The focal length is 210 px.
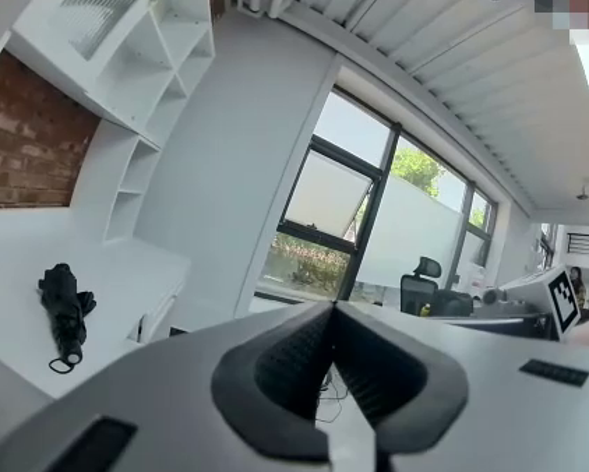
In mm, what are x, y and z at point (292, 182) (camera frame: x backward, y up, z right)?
(-1530, 397, -22)

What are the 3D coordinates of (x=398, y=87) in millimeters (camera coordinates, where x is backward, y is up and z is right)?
(-1522, 1406, 953)

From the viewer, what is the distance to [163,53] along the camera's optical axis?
60.0 cm

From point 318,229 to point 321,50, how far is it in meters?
1.65

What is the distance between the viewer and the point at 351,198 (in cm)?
200.8

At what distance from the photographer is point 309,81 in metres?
1.43

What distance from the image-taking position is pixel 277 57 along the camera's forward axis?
133.1 centimetres

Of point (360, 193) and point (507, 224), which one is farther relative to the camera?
point (507, 224)

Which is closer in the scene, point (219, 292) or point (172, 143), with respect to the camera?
point (172, 143)

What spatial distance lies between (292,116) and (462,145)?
2103 mm

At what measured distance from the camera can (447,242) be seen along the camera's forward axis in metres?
2.40

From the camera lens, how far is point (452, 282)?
246.1 centimetres

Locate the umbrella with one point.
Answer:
(62, 314)

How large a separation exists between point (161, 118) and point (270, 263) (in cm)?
137.2

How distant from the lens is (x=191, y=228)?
4.605 feet

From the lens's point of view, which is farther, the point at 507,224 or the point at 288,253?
the point at 507,224

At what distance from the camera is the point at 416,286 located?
176.2 cm

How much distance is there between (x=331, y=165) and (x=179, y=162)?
128.8 cm
